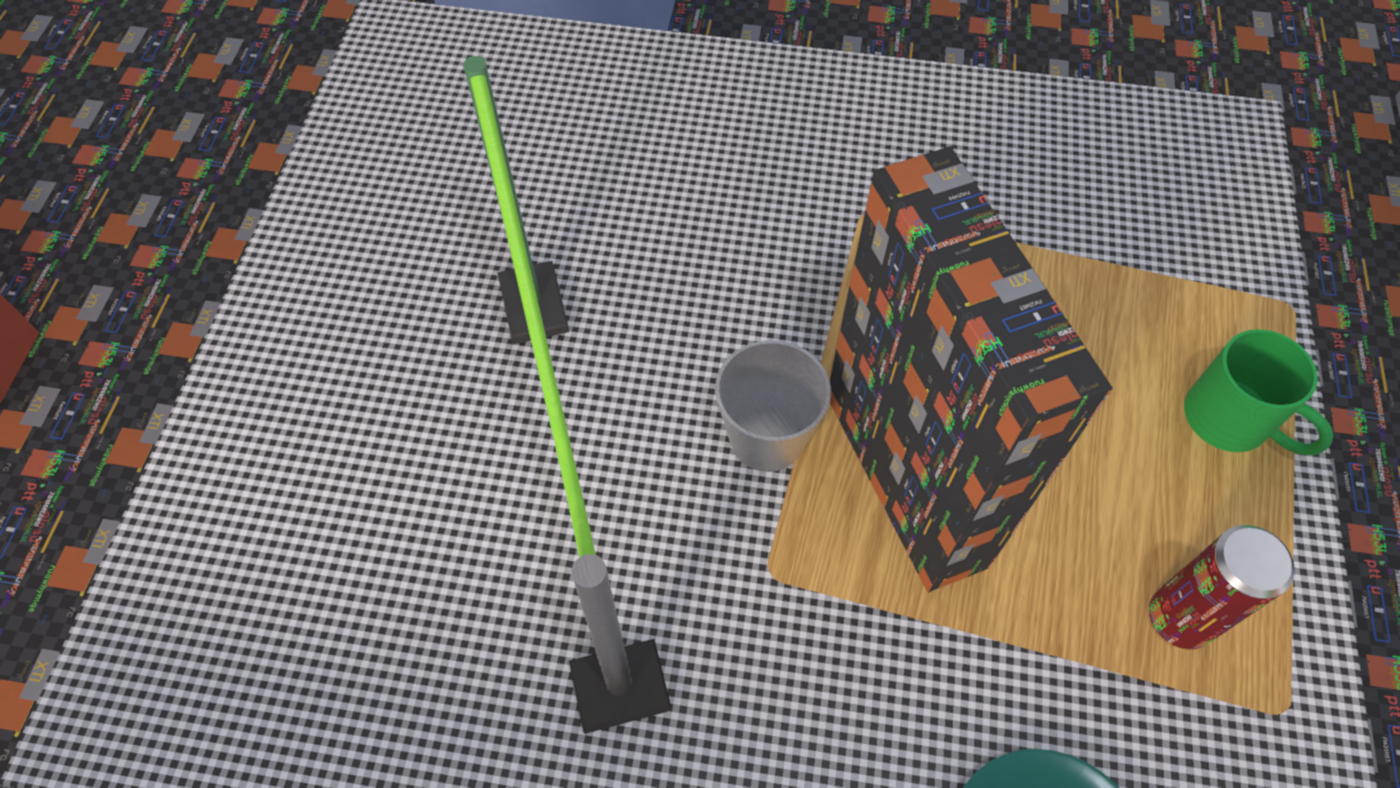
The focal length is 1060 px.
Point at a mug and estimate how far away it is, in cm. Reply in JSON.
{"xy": [1264, 379], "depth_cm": 92.3}
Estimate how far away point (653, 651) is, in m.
0.817
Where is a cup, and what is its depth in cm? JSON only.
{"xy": [771, 402], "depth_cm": 92.8}
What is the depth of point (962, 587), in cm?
85.7
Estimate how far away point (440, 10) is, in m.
1.183
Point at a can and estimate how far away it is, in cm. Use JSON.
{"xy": [1221, 587], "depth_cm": 73.3}
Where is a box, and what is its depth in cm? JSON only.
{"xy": [954, 369], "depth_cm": 66.3}
